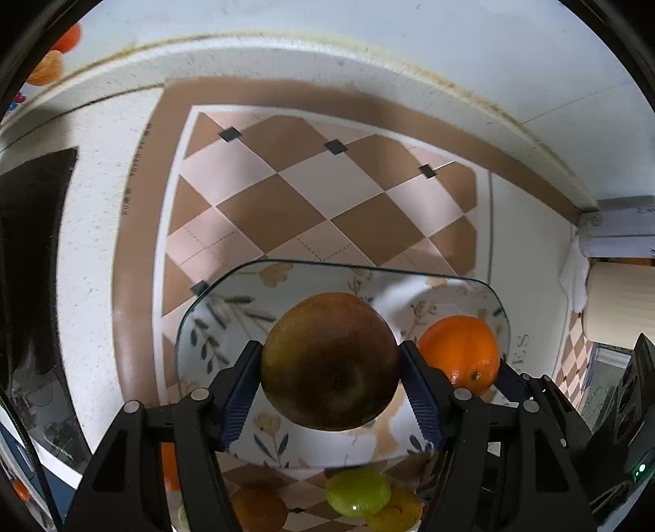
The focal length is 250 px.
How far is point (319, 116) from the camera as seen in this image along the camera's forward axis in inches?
6.75

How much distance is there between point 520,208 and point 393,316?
0.688ft

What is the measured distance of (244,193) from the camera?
0.164 metres

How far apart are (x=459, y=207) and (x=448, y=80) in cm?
11.9

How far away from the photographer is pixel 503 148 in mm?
204

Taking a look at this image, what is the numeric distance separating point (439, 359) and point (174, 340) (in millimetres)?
182

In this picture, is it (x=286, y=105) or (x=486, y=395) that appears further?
(x=486, y=395)

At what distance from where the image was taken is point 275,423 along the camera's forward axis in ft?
0.546

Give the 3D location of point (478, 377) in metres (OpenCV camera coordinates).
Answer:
(0.089, 0.060, 0.122)

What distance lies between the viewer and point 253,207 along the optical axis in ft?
0.544

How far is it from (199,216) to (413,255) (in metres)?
0.165

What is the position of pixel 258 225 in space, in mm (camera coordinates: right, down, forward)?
(-49, -36, 167)

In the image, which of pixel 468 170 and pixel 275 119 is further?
pixel 468 170

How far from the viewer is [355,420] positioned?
3.85 inches

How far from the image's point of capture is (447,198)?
7.78 inches

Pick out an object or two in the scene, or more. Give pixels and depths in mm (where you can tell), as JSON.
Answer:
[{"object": "white wall", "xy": [369, 45]}, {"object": "speckled white counter", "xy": [94, 229]}, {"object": "floral plate", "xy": [229, 303], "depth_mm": 149}, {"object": "checked brown-and-pink mat", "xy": [311, 192], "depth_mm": 174}, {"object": "dark brown-red apple", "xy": [330, 361], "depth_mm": 96}, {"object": "green fruit", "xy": [358, 491], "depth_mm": 152}]

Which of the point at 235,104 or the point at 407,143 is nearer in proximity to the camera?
the point at 235,104

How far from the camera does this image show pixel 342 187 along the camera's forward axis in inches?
7.01
